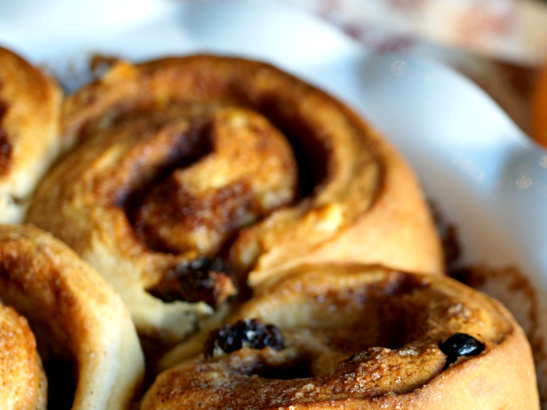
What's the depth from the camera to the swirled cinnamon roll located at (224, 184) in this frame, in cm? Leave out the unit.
31.6
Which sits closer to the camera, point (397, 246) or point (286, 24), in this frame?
point (397, 246)
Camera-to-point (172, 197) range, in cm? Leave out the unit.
31.2
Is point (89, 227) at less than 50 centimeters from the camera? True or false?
True
